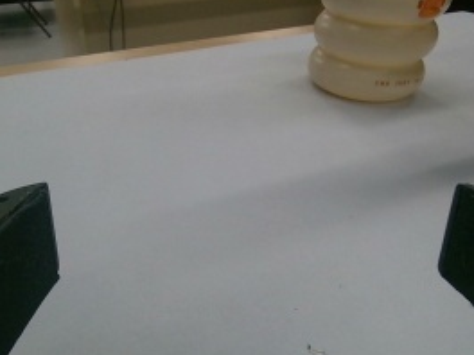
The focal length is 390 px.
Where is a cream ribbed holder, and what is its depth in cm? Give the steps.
Position in the image: (376, 33)
Edges: (314, 24), (435, 43)
Span in pixels = √((435 - 314)² + (43 - 24)²) = 122 px
Actual span ≈ 9.9 cm
Depth = focal length × actual span / span in pixels = 390 × 9.9 / 122 = 31.6 cm
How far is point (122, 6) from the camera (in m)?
1.502
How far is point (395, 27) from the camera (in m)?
0.303
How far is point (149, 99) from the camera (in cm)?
35.2
